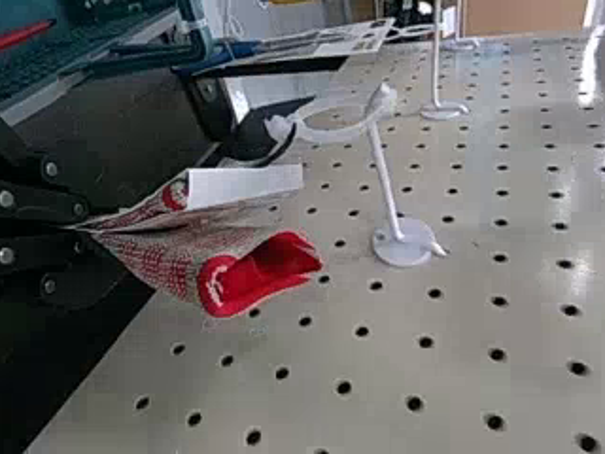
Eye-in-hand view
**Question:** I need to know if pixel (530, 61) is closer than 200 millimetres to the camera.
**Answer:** Nope.

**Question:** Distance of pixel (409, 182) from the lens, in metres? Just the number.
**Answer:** 0.275

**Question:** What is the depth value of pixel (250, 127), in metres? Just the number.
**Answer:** 0.751

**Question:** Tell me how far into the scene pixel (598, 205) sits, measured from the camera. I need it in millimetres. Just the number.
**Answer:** 220

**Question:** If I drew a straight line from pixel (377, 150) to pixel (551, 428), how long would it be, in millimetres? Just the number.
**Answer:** 130

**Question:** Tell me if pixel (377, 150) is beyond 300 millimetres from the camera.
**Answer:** Nope.

